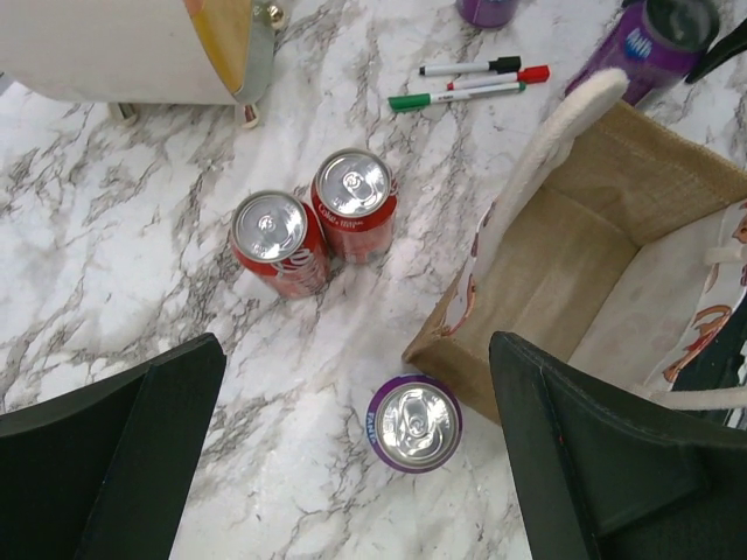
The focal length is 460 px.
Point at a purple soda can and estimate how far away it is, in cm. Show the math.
Pixel: (660, 37)
Opposite edges: (612, 30), (682, 78)
Size in pixels = √((682 - 612)² + (78 - 30)²) = 85 px
Actual size ≈ 6.1 cm
Depth = focal length × actual size / size in pixels = 460 × 6.1 / 85 = 33.0 cm
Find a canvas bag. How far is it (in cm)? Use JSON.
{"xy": [605, 257], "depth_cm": 43.2}
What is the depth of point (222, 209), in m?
0.444
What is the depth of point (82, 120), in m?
0.464
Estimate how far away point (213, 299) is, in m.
0.426
